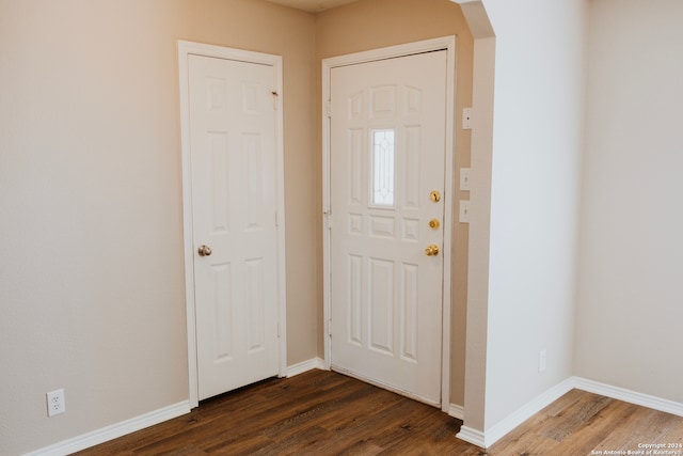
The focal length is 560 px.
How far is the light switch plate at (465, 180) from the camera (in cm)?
309.2
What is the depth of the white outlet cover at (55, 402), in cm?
274.8
